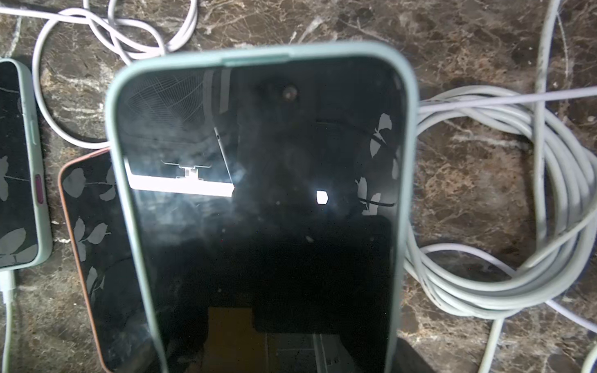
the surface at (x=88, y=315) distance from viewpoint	8 inches
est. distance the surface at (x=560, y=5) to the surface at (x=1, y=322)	18 inches
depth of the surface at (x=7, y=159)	8 inches
